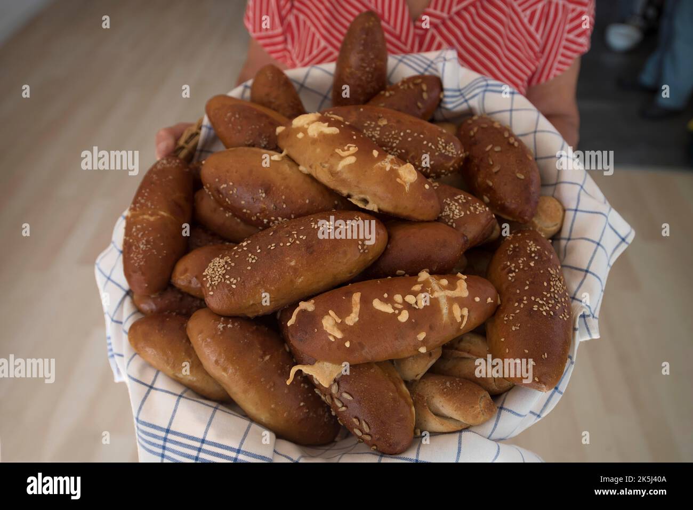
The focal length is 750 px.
Query: Please work out how wide the basket of bread near (x=354, y=267) is. No need to be exact.
Result: around 420 millimeters
Query: Depth reading at the basket of bread near (x=354, y=267)? No need to be exact.
Result: around 587 millimeters
